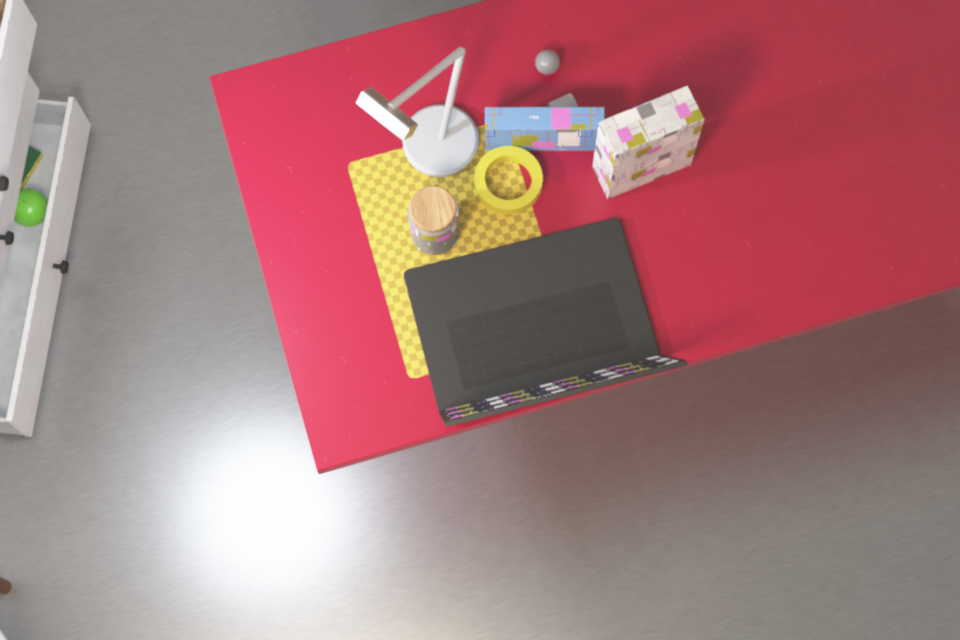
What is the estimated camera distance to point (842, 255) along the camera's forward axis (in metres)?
2.708

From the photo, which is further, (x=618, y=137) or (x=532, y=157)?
(x=532, y=157)

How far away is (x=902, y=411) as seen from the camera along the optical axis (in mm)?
3394

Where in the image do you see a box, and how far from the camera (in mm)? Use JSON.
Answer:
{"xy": [647, 142], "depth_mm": 2560}

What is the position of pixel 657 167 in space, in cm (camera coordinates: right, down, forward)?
(27.9, -24.0, 269.2)

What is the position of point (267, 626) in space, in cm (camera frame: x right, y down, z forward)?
(-40.9, 58.9, 329.2)

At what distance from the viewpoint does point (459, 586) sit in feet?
10.856

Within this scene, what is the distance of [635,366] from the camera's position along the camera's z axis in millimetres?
2541

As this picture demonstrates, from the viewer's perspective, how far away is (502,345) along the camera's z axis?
2661 mm

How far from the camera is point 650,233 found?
2722 mm

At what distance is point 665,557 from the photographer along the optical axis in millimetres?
3320

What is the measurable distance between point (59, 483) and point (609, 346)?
4.217 feet

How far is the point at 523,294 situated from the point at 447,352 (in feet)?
0.496

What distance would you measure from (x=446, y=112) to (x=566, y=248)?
0.285m

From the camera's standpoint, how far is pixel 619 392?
3411 mm

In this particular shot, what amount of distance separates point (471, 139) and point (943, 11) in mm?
811

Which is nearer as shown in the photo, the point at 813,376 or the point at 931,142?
the point at 931,142

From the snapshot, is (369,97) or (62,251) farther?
(62,251)
